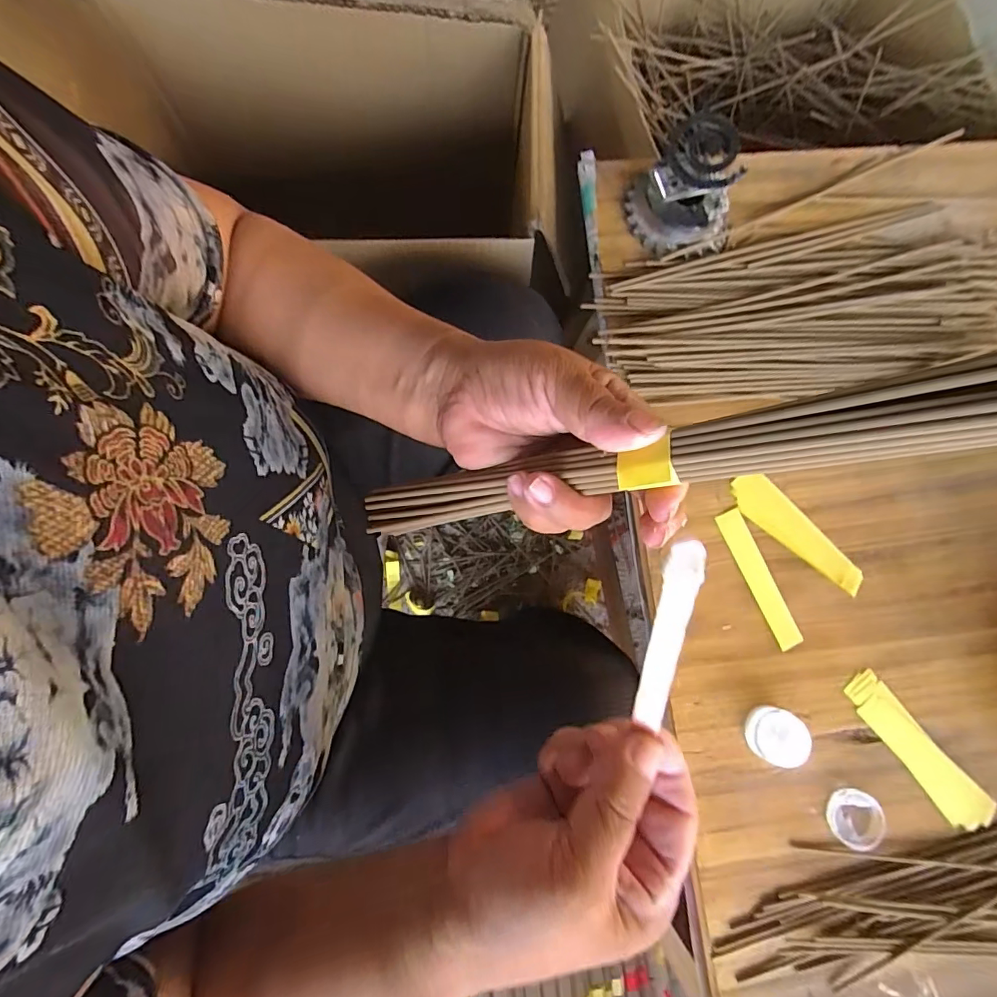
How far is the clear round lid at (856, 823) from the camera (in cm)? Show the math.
Edges: (855, 788), (855, 851)
Real size ≈ 4.6 cm
Apparent size = 851 − 788 = 63 px
Focal length ≈ 480 px
Depth = focal length × real size / apparent size = 480 × 4.6 / 63 = 35.0 cm
